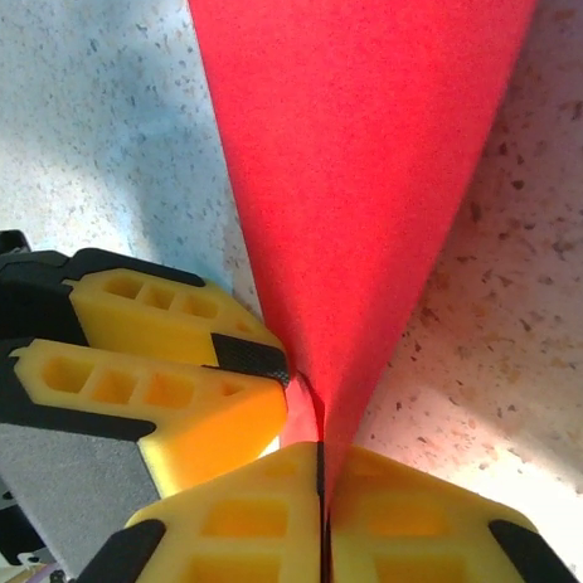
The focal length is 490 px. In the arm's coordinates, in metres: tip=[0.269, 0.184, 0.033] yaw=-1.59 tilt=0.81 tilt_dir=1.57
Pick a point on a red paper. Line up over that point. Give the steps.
Red paper: pixel (356, 88)
Going straight down, the gripper lands at: (416, 399)
Error right in the picture ≈ -0.015 m
Error up in the picture ≈ 0.065 m
Picture right, in the arm's axes = (cos(yaw), sin(yaw)) = (cos(-1.59), sin(-1.59)) = (-0.019, -1.000)
Picture up, in the arm's axes = (-sin(yaw), cos(yaw)) = (1.000, -0.019)
Move = error right · picture right + error up · picture up = -0.015 · (-0.019, -1.000) + 0.065 · (1.000, -0.019) = (0.065, 0.014) m
Target = tip + move = (0.269, 0.184) + (0.065, 0.014) = (0.334, 0.198) m
Distance to move = √(0.065² + 0.014²) = 0.066 m
Lined up before the move (within 0.02 m)? 0.066 ≥ 0.02, so no
